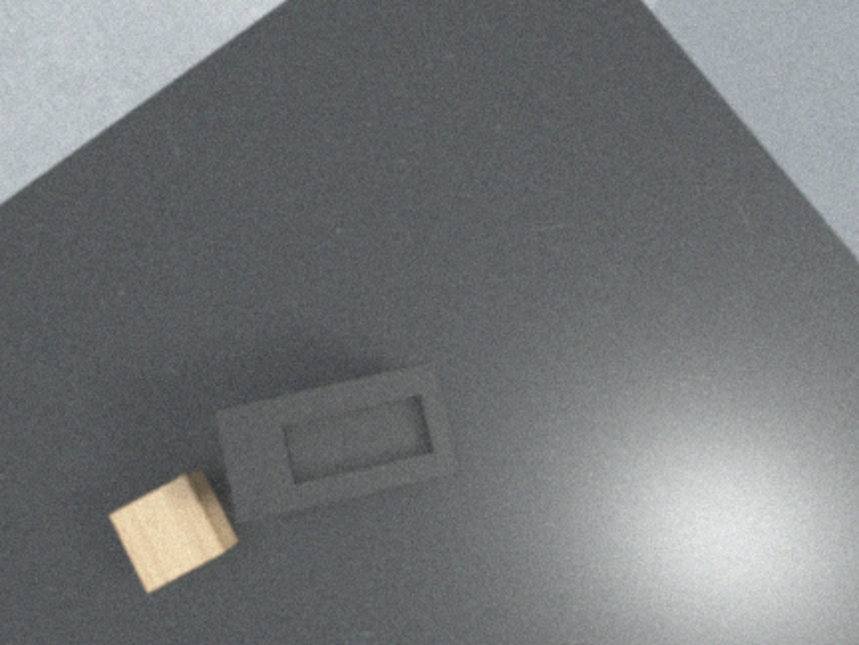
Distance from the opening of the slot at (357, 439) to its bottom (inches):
0.2 inches
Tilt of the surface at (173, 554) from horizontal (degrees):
0 degrees
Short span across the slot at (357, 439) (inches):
0.7 inches
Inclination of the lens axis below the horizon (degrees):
81 degrees
